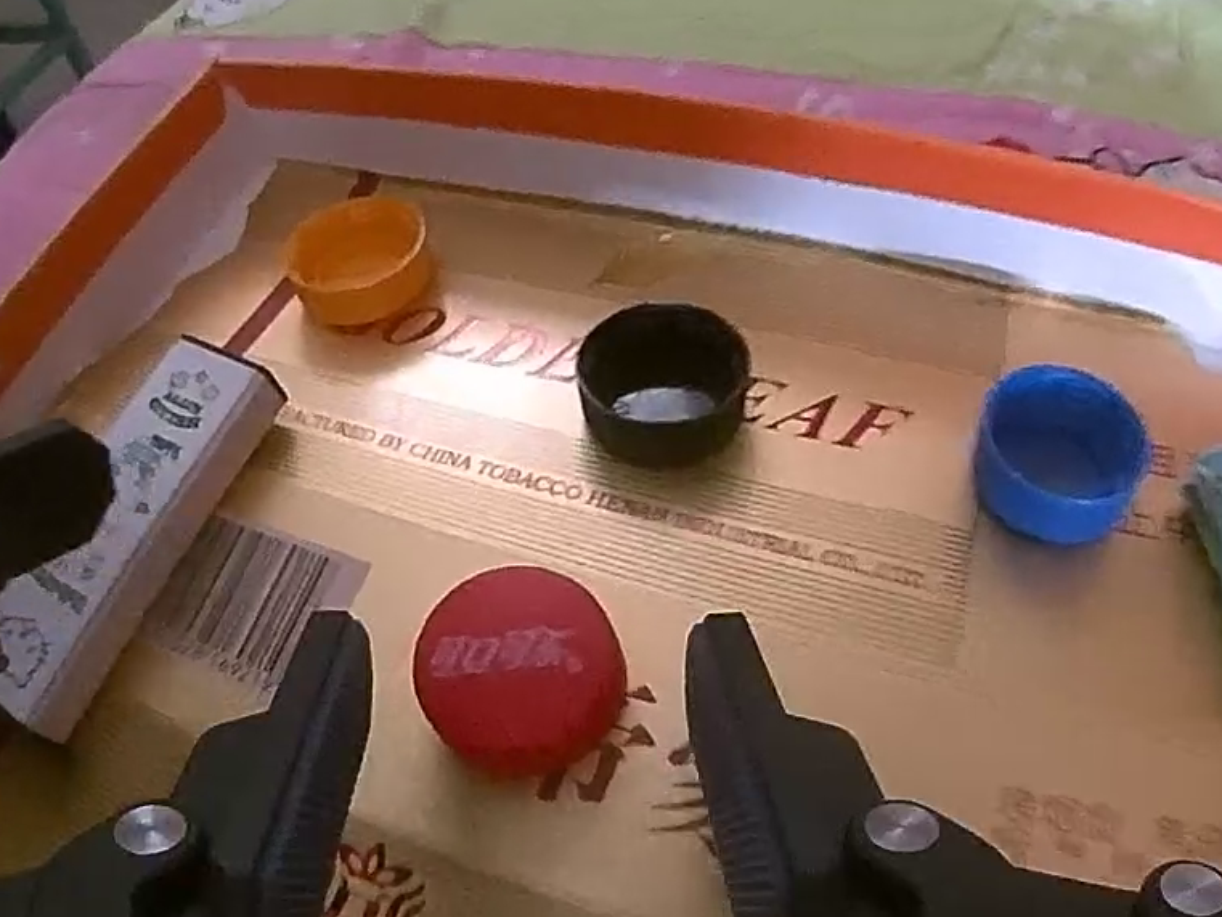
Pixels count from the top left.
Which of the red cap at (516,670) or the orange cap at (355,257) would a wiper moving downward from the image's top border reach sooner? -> the orange cap
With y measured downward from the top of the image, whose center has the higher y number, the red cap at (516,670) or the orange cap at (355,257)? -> the red cap
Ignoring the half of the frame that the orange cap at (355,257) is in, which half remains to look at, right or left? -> right
